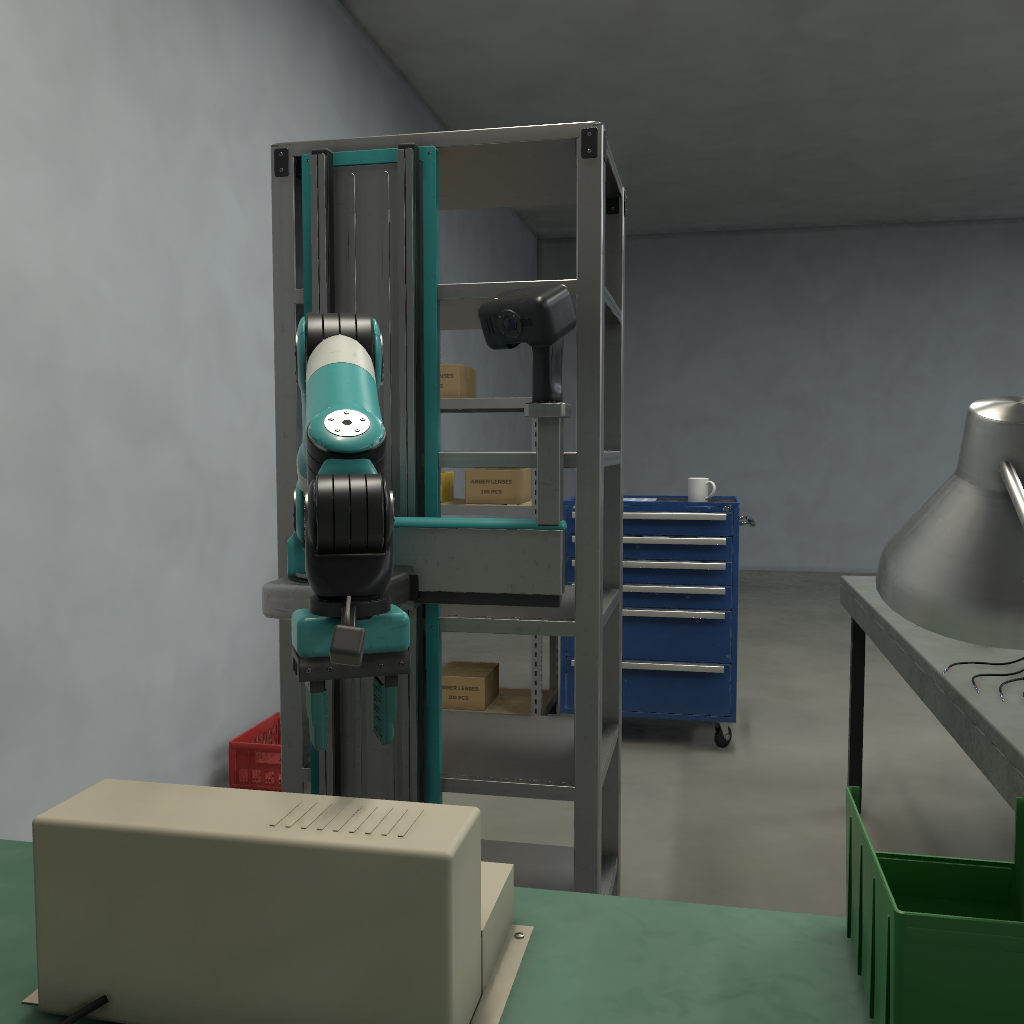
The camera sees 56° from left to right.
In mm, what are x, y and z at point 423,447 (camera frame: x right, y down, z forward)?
(-139, -101, 1514)

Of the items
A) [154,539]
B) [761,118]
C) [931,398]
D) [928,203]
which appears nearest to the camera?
[154,539]

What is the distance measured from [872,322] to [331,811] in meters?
9.052

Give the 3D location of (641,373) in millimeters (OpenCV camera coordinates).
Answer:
(1248, -1335, 9306)

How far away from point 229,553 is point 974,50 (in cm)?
446.2

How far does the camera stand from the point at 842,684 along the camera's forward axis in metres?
4.795

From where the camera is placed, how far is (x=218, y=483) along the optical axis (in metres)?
3.367

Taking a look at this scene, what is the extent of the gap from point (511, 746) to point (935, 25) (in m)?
4.517

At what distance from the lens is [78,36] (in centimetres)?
259.4

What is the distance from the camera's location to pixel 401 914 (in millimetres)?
654

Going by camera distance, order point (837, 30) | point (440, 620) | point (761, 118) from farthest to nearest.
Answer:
point (761, 118) → point (837, 30) → point (440, 620)

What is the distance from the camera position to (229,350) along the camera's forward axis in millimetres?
3431

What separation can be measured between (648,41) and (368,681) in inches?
169.00

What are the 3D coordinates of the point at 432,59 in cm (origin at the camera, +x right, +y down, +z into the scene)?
(-41.6, -236.7, 505.2)

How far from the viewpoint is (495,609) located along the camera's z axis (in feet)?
5.219

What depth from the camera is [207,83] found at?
3258 millimetres

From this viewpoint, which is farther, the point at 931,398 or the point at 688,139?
the point at 931,398

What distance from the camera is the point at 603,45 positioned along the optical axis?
4.876 metres

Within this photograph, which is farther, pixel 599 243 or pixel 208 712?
pixel 208 712

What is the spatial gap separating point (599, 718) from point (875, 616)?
4.192 ft

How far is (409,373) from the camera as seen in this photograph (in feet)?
4.839

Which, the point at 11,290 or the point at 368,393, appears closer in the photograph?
the point at 368,393

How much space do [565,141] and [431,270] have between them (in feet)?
0.912
